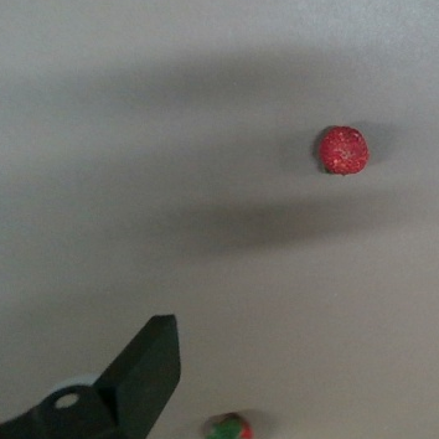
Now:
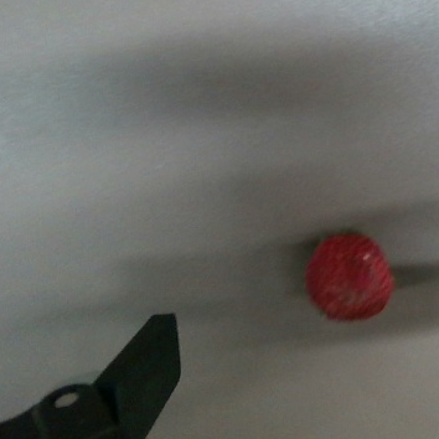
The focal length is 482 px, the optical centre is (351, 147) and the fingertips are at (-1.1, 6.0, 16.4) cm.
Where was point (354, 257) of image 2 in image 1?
[349, 135]
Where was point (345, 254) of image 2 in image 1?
[344, 133]
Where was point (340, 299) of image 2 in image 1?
[340, 157]
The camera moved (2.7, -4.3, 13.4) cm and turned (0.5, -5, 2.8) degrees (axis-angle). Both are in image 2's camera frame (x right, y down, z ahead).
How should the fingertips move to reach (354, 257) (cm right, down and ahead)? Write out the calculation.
In image 1: (349, 135)
Lens distortion: small
Corrected for the turn = (349, 135) rotated by (-0.5, 5, -2.8) degrees = (391, 138)
Parallax in y = 138 - 257 = -119 px
Pixels from centre = 138 - 147 = -9 px
Depth = (focal length * move down - pixels from centre * move ahead) / parallax = (482 * (-4.3) - (-9) * 13.4) / (-119) = (-2072.6 - (-120.6)) / (-119) = -1952 / (-119) = 16.4 cm
Right of the camera = (x - centre x) * depth / focal length = (354 - 351) * 16.4 / 482 = 0.1 cm
Down from the camera = (y - centre y) * depth / focal length = (257 - 147) * 16.4 / 482 = 3.7 cm
Offset = (right, down, depth) - fingertips = (0.1, 3.7, 16.4) - (-1.1, 6.0, 16.4) = (1.2, -2.3, 0.0) cm
Would closing now pinch that exact spot? no
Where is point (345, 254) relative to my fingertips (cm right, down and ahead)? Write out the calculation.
In image 1: (344, 133)
Lens distortion: small
Corrected for the turn = (344, 133) rotated by (-0.5, 5, -2.8) degrees = (386, 137)
Parallax in y = 137 - 254 = -117 px
Pixels from centre = 137 - 147 = -10 px
Depth = (focal length * move down - pixels from centre * move ahead) / parallax = (482 * (-4.3) - (-10) * 13.4) / (-117) = (-2072.6 - (-134)) / (-117) = -1938.6 / (-117) = 16.6 cm
Right of the camera = (x - centre x) * depth / focal length = (345 - 351) * 16.6 / 482 = -0.2 cm
Down from the camera = (y - centre y) * depth / focal length = (254 - 147) * 16.6 / 482 = 3.7 cm
Offset = (right, down, depth) - fingertips = (-0.2, 3.7, 16.6) - (-1.1, 6.0, 16.4) = (0.9, -2.3, 0.2) cm
Would closing now pinch that exact spot? no
